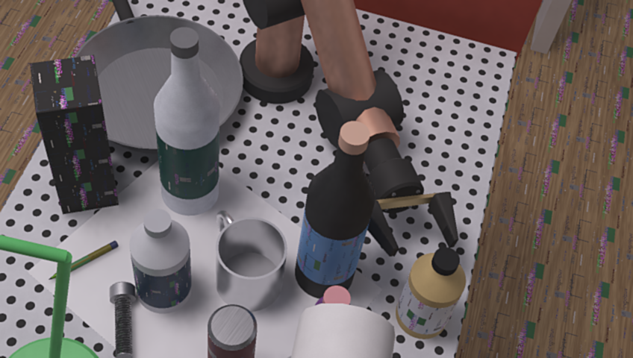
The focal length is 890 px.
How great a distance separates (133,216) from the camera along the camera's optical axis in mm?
1165

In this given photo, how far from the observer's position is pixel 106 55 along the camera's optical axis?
4.232 ft

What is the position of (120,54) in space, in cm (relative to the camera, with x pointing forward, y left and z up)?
(130.5, 28.6, 18.1)

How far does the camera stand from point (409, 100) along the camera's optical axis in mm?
1320

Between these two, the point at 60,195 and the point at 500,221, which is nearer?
the point at 60,195

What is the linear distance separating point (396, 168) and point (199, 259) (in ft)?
0.90

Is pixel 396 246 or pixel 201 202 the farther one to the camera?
pixel 201 202

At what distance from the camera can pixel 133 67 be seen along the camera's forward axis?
51.10 inches

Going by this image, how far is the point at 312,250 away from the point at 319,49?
26.6 cm

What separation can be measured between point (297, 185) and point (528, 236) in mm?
1234

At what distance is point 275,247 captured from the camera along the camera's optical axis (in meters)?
1.11

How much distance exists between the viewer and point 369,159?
1141mm

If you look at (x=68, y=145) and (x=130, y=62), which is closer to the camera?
(x=68, y=145)

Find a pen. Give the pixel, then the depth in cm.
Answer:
(92,256), 111.7 cm

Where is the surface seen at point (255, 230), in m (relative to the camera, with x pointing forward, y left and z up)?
(1.102, 0.075, -0.064)

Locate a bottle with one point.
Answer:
(187,131)

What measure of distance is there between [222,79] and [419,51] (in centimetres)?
31.0

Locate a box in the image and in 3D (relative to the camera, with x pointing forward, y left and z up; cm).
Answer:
[75,132], at (102.4, 27.7, 5.3)

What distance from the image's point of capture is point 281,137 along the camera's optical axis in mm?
1259

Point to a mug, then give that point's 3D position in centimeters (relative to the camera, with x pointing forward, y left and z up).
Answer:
(249,258), at (114.3, 8.5, -10.2)

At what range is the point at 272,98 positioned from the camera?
127.5cm
